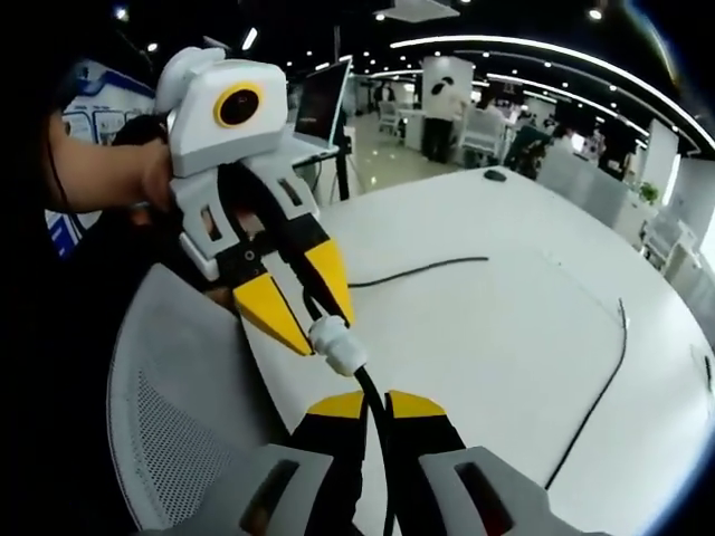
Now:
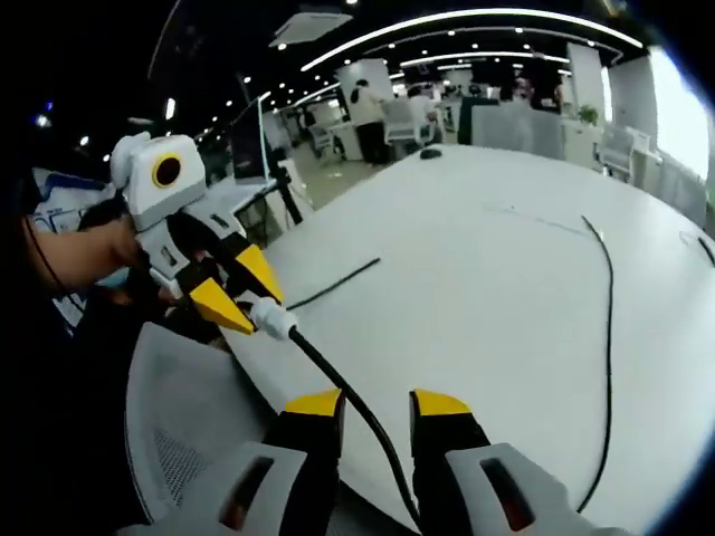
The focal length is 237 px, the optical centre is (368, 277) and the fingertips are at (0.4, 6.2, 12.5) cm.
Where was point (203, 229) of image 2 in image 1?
[266, 196]
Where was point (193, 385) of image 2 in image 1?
[190, 345]
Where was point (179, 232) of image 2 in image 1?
[230, 190]
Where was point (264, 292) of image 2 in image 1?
[333, 307]
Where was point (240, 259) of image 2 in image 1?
[310, 256]
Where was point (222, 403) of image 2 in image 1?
[215, 365]
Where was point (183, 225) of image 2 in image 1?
[238, 181]
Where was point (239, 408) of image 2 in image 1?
[230, 372]
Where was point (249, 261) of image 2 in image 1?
[321, 262]
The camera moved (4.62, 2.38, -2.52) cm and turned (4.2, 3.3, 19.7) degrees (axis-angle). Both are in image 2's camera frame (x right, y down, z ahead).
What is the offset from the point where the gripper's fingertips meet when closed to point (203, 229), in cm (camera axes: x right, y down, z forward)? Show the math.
Same point in image 1: (266, 196)
Lens distortion: too large to triangulate
Depth by eye ≈ 15.2 cm
Right of the camera ≈ -13.0 cm
Down from the camera ≈ -3.8 cm
From the fingertips = (right, down, depth) - fingertips = (-13.0, -3.8, 15.2) - (0.4, 6.2, 12.5) = (-13.4, -10.0, 2.7) cm
Is that point where the fingertips would close? no
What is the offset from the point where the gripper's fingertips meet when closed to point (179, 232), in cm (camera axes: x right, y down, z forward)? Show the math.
Same point in image 1: (230, 190)
Lens distortion: too large to triangulate
Depth by eye ≈ 15.4 cm
Right of the camera ≈ -16.4 cm
Down from the camera ≈ -3.9 cm
From the fingertips = (right, down, depth) - fingertips = (-16.4, -3.9, 15.4) - (0.4, 6.2, 12.5) = (-16.8, -10.1, 2.9) cm
Is that point where the fingertips would close? no
